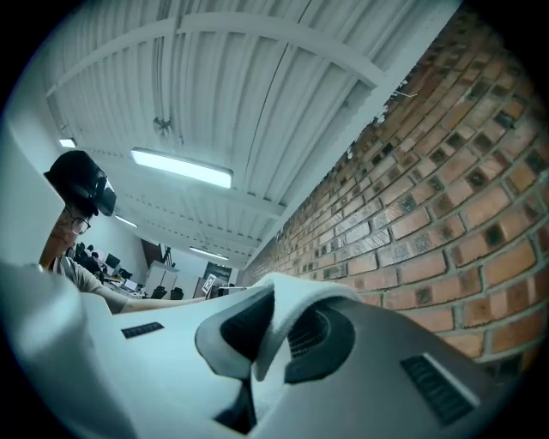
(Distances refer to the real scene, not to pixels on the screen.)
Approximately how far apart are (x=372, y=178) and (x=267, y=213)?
1441 mm

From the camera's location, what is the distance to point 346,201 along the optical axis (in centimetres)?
53.4

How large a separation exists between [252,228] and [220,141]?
1.742 meters

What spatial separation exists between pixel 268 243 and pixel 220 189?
1.012 m

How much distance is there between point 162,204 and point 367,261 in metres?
3.468

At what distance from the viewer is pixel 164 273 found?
3.924m

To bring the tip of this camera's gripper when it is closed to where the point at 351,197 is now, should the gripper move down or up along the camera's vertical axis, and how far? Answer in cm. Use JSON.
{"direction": "up", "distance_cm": 15.5}

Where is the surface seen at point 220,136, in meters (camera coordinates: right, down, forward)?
(-0.555, -0.837, 1.094)

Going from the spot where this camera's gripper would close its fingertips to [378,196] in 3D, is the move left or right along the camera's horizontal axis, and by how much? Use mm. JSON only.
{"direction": "right", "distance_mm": 358}

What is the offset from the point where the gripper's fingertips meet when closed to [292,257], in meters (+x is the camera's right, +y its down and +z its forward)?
(0.128, 0.211, 0.802)

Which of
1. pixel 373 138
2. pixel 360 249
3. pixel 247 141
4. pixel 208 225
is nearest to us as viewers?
pixel 360 249

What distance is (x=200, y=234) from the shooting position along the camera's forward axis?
3.255 metres

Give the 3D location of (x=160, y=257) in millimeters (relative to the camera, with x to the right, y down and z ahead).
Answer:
(-5320, 1692, 4711)

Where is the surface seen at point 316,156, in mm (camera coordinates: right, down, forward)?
(387, -625, 1148)

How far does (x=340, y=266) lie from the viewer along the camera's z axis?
45.6 centimetres

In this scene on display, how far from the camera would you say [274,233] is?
1.713 metres

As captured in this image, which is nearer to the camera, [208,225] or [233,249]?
[208,225]

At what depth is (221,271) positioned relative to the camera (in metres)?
4.577

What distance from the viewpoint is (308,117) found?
2.841 feet

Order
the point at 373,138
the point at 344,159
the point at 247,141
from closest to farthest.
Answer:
1. the point at 373,138
2. the point at 344,159
3. the point at 247,141

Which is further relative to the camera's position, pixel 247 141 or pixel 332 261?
pixel 247 141

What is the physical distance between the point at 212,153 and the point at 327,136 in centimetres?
118.8

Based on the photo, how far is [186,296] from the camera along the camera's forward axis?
149.51 inches

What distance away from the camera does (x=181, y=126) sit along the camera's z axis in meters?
0.990

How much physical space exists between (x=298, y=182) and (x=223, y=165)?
893 mm

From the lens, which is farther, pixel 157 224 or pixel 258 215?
pixel 157 224

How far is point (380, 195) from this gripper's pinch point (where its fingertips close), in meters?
0.468
